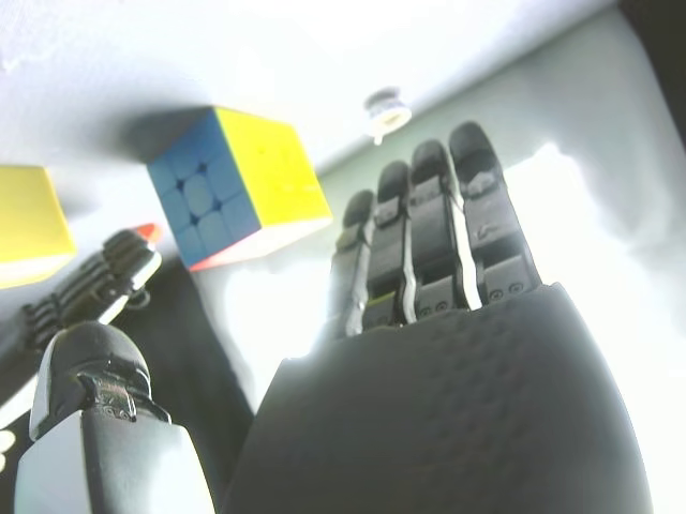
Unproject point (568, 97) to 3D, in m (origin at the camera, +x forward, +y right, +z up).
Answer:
(0.364, 0.209, 0.182)

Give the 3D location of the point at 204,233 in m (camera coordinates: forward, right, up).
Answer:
(0.257, -0.118, 0.029)

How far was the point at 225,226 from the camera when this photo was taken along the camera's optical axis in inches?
9.69

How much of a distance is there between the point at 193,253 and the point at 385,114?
0.670ft

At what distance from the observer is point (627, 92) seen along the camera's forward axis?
1.133 feet

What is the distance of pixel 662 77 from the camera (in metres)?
0.33

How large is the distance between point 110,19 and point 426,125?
0.33m

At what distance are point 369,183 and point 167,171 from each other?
10.11 inches

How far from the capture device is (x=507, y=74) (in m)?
0.37

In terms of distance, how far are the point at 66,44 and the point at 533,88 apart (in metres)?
0.39

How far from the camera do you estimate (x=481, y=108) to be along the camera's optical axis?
1.280 feet

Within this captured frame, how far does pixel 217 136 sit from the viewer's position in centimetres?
23.6

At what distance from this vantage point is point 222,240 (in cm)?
25.0

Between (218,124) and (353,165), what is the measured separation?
255mm

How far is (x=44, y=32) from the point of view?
5.33 inches

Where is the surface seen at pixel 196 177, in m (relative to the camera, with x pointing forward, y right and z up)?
(0.251, -0.121, 0.068)

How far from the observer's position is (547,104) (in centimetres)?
37.1

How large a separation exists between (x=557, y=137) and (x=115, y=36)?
0.39 metres
